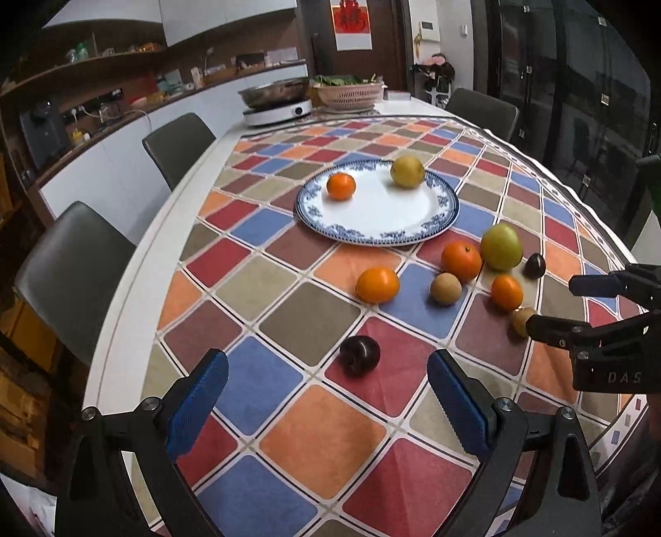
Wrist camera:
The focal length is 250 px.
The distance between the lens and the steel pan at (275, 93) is 641mm.
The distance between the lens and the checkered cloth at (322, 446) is 150mm.
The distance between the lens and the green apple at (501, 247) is 205mm.
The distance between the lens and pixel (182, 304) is 251mm.
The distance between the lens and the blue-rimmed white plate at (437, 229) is 262mm.
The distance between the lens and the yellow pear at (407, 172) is 317mm.
